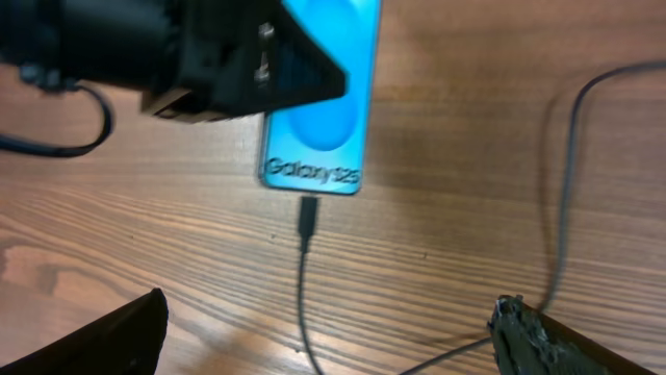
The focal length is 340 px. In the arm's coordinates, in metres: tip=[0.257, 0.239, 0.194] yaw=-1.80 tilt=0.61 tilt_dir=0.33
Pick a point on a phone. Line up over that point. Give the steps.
Phone: pixel (310, 160)
Spot straight below the gripper: (415, 245)
Error right in the image ≈ -0.045 m
Error up in the image ≈ 0.057 m
Image right, in the arm's axes = (cos(yaw), sin(yaw)) = (cos(-1.80), sin(-1.80)) = (-0.227, -0.974)
Image up, in the arm's axes = (-sin(yaw), cos(yaw)) = (0.974, -0.227)
Move = error right · image right + error up · image up = -0.045 · (-0.227, -0.974) + 0.057 · (0.974, -0.227) = (0.066, 0.031) m
Target = tip + move = (0.257, 0.239) + (0.066, 0.031) = (0.323, 0.270) m
Distance to move = √(0.066² + 0.031²) = 0.073 m
Lined up before the move (within 0.02 m)? 0.073 ≥ 0.02, so no
